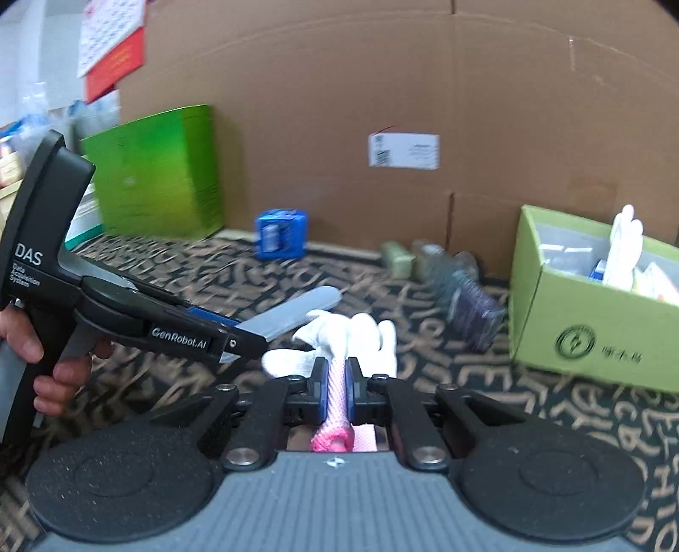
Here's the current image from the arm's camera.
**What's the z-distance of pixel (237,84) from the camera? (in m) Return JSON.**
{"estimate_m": 0.371}

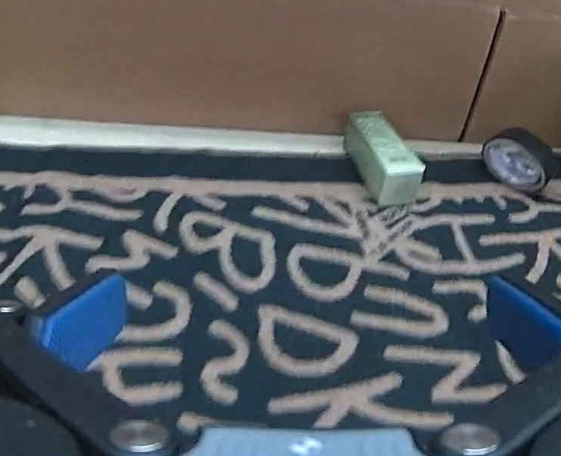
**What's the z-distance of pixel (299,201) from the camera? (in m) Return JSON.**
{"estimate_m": 0.292}

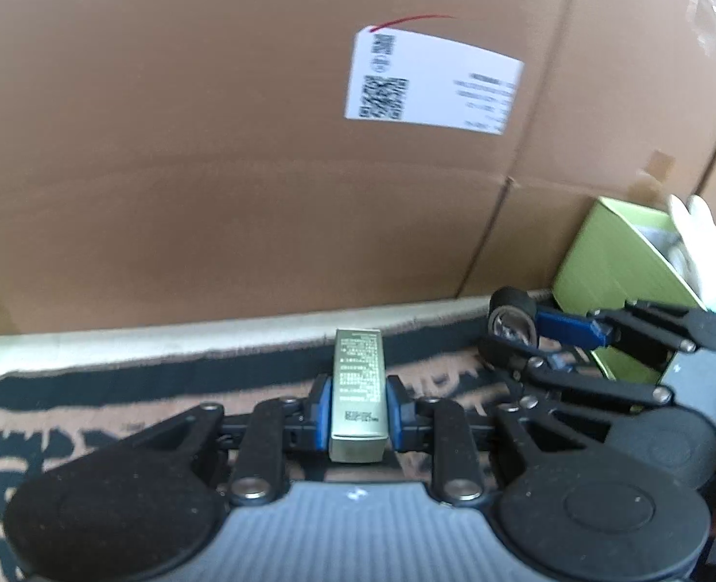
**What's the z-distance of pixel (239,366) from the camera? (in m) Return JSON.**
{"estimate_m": 0.173}

